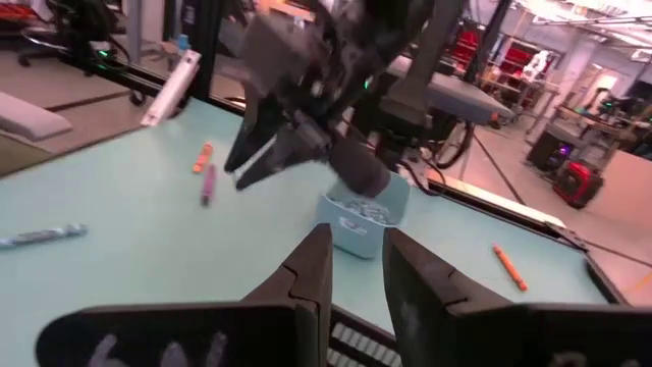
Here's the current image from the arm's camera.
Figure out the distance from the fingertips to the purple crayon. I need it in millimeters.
358

